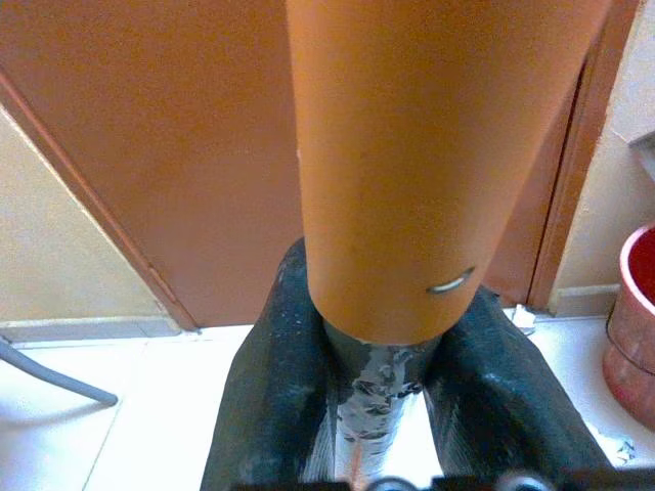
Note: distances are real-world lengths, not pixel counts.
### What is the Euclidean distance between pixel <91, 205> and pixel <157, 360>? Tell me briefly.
About 46.8 cm, straight-line.

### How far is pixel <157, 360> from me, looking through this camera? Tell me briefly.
Estimated at 107.8 cm.

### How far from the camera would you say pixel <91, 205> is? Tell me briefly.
It's roughly 79.7 cm from the lens.

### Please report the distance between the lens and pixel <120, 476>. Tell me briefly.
Its depth is about 88.0 cm.

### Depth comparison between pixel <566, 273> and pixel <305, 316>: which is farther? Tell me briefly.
Pixel <566, 273>, by depth.

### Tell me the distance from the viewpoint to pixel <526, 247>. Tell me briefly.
Roughly 84.1 cm.

